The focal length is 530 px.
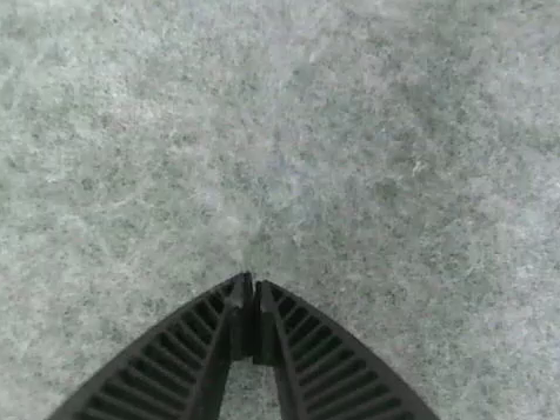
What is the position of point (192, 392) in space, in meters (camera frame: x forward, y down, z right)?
(0.091, 0.031, -0.015)

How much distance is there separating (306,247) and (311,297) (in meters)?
0.012

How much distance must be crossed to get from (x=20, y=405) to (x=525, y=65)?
6.00 inches

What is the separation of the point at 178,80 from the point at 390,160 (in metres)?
0.058

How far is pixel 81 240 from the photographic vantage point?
13.1 centimetres

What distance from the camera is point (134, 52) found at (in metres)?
0.136

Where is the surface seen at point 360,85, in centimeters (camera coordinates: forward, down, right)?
(13.9, -3.3, 2.1)

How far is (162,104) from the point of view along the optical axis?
135 mm

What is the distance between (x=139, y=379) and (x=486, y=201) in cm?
9.5

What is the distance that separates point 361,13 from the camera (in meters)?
0.141

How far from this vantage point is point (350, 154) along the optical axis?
0.137 meters

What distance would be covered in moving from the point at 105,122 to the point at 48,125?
0.014m

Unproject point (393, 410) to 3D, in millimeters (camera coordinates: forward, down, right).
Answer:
(86, 32, 18)

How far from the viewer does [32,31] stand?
0.135 metres

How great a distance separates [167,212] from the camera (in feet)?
0.435

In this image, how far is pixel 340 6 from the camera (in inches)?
5.55

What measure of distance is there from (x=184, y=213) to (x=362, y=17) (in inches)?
2.75

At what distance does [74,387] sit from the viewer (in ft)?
0.417
